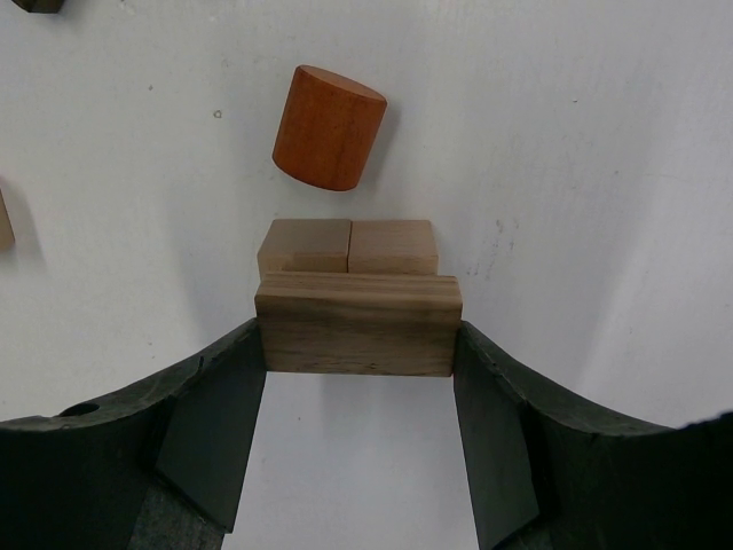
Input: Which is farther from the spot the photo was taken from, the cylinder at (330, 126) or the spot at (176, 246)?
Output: the spot at (176, 246)
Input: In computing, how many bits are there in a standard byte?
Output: Eight
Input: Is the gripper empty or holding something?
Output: Holding something
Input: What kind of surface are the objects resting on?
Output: They are on a plain, pale surface with a few small marks and scuffs.
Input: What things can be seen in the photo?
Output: There is a reddish-brown wooden cylinder, several wooden blocks, a dark object partly in view at a corner, and two black gripper fingers.
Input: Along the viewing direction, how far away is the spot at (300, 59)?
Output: 0.145 m
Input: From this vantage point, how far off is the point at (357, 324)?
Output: 0.133 m
